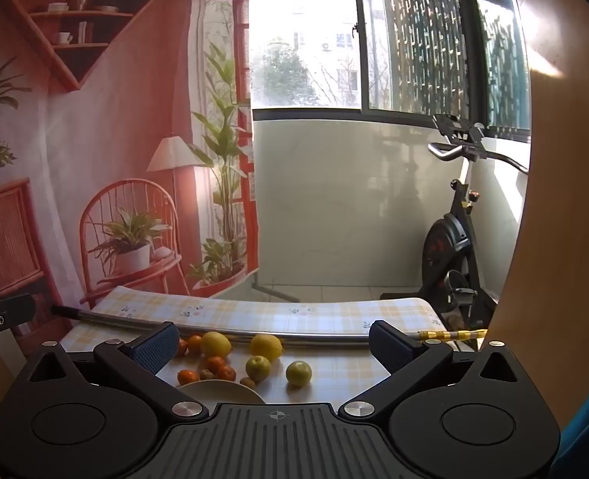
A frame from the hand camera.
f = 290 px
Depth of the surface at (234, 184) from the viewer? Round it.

Maybe 1.3m.

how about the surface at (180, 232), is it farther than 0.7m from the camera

Yes

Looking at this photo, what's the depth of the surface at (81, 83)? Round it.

The depth is 0.6m.

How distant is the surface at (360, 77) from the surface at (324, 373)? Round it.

Somewhere around 1.6m.

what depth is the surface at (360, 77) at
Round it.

Roughly 1.5m from the viewpoint.

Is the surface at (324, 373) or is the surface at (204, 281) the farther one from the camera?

The surface at (204, 281) is further.

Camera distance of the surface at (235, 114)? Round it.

Roughly 1.2m.

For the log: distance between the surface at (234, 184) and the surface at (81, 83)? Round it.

About 0.8m apart.

